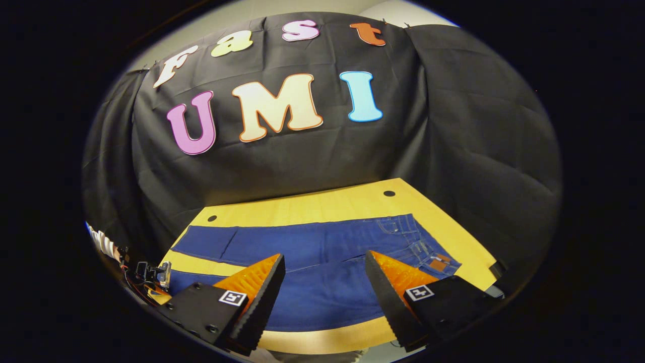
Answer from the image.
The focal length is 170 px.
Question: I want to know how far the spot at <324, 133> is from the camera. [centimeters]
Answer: 64.2

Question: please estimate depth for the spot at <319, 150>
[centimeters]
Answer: 67.3

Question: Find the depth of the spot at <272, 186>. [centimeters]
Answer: 71.0

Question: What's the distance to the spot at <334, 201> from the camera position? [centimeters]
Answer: 67.4

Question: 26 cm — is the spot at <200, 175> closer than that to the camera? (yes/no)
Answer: no

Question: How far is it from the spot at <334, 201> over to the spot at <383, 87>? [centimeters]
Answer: 65.3

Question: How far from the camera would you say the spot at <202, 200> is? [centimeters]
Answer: 66.4

